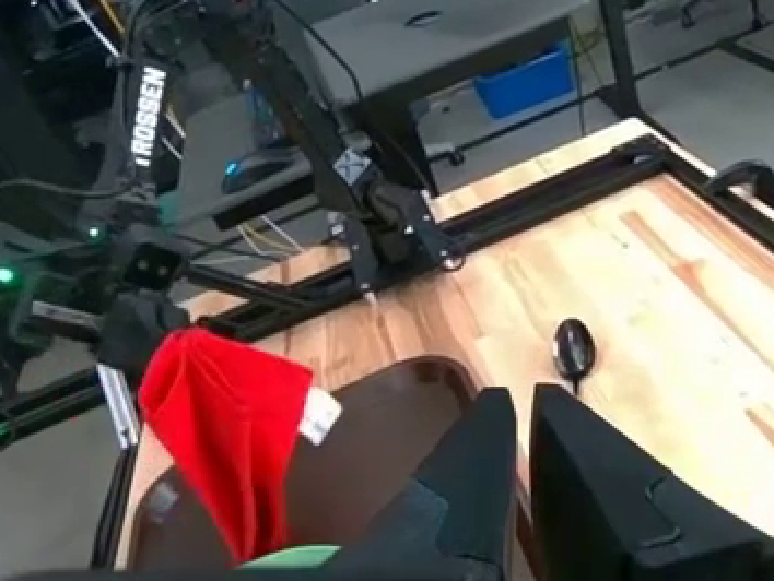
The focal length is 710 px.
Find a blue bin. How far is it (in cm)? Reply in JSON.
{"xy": [530, 84], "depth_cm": 331.8}
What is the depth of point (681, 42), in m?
3.487
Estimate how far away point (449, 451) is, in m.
0.078
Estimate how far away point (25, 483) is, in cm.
241.6
